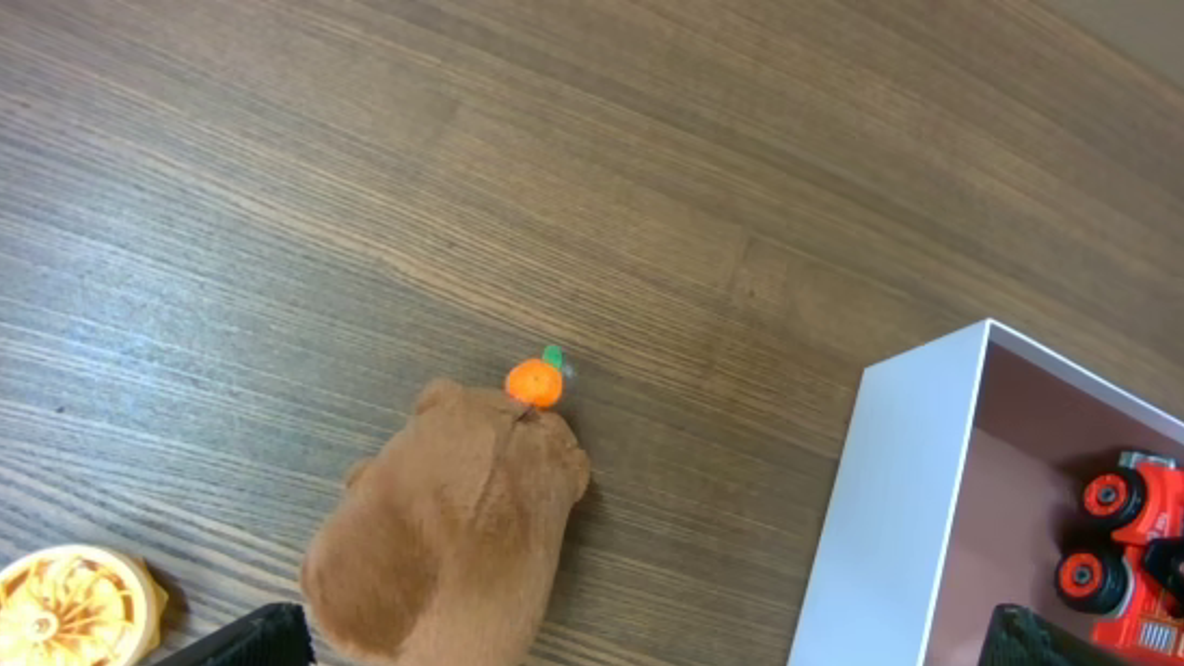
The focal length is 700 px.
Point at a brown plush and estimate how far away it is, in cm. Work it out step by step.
Pixel: (444, 543)
Opposite edges: (348, 479), (551, 584)
Size in the image = √((551 - 348)² + (584 - 479)²) = 229 px
Physical size ≈ 7.8 cm
Distance = focal length × physical size / size in the image = 700 × 7.8 / 229 = 23.8 cm
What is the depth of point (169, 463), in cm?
27.2
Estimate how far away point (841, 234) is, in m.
0.40
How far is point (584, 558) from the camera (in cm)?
31.5
